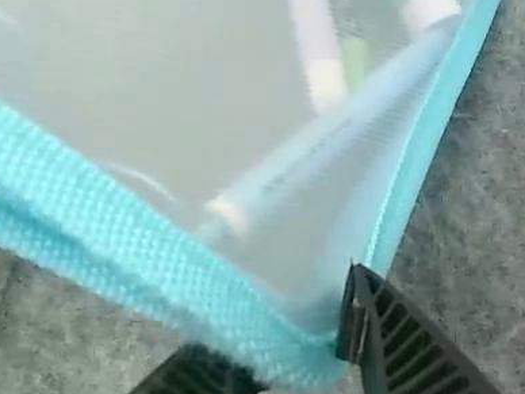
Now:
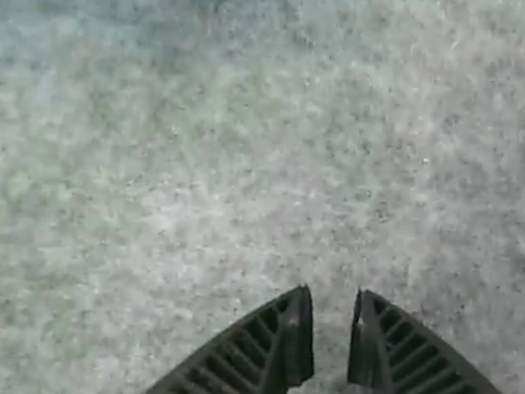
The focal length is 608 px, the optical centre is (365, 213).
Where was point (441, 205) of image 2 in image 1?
out of view
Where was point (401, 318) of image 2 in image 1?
on the gripper
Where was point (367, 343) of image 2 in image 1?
on the gripper
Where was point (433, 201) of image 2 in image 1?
out of view
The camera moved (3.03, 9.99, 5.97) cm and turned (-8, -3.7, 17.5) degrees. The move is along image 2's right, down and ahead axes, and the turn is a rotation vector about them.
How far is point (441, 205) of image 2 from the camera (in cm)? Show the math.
Same point in image 1: out of view, so can't triangulate
Depth by eye ≈ 14.3 cm
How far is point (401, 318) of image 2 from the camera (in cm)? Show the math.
Same point in image 1: it moves with the camera, so can't triangulate
Depth by eye ≈ 11.7 cm
